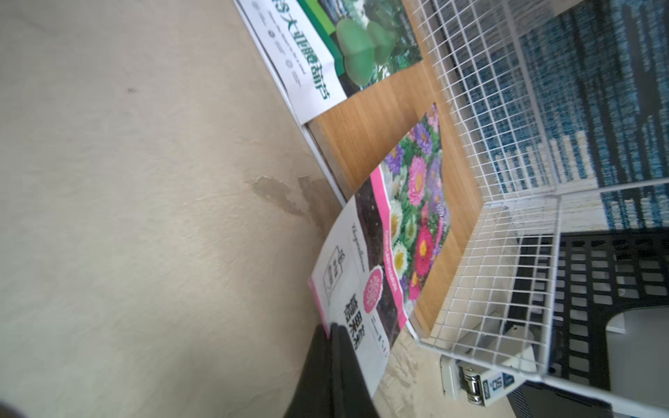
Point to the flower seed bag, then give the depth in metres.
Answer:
(408,224), 0.158 metres

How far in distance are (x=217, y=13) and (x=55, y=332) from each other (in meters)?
0.147

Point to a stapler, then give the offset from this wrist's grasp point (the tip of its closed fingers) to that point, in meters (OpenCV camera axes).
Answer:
(477,383), offset (0.123, 0.087, 0.101)

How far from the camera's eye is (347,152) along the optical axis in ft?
0.513

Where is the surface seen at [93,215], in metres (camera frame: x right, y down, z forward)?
(-0.088, 0.003, 0.087)

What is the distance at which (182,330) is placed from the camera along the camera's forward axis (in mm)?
99

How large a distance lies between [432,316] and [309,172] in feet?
0.521

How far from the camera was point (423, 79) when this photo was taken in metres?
0.242

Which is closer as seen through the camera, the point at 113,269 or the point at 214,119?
the point at 113,269

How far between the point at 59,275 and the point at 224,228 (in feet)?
0.181

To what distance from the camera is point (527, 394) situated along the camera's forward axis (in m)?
0.268

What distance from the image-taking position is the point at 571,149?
1.113 feet

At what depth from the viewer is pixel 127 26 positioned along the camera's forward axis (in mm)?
101

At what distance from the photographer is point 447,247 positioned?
230 mm

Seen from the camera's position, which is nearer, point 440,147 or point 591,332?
point 440,147

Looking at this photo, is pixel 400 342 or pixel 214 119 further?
pixel 400 342

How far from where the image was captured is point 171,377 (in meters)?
0.094

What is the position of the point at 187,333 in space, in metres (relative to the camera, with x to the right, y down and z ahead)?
(-0.061, 0.050, 0.100)

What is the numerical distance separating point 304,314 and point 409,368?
0.114 m
